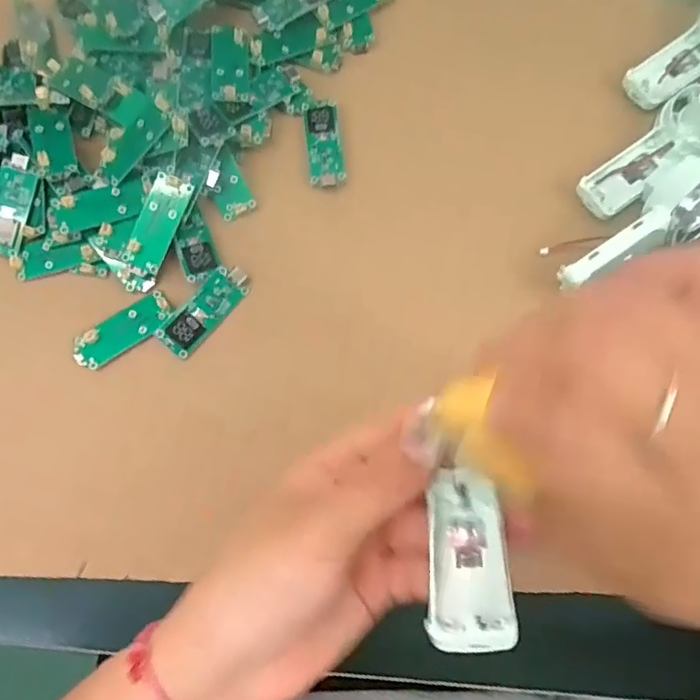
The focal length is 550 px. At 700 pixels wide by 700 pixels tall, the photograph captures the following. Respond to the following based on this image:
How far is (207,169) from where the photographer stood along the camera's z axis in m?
0.28

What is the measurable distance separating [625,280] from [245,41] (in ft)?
0.83

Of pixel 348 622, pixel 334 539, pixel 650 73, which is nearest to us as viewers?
pixel 334 539

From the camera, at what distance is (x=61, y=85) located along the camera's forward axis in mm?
284

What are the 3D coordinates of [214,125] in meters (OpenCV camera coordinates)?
(-0.068, -0.112, 0.277)

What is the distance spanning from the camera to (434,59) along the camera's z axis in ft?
1.03

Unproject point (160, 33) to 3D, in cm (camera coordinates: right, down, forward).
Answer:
(-10.0, -16.7, 29.3)

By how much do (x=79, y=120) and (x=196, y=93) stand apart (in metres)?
0.07

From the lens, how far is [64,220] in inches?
10.62

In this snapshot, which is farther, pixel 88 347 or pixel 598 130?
pixel 598 130

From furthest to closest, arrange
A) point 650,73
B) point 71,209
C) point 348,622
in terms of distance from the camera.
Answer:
point 650,73, point 71,209, point 348,622

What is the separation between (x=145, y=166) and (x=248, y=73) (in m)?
0.07

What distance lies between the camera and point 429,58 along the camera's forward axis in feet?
1.03

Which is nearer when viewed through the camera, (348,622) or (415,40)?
(348,622)

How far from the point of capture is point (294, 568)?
183 millimetres

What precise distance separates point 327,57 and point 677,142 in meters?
0.19

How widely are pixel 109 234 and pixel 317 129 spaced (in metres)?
0.12

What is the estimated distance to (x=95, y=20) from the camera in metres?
0.29

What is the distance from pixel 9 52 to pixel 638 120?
343 millimetres

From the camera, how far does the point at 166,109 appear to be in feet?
0.87

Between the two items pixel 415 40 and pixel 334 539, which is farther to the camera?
pixel 415 40

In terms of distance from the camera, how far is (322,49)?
0.30 m

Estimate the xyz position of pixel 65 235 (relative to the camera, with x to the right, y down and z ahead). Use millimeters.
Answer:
(-140, -56, 273)
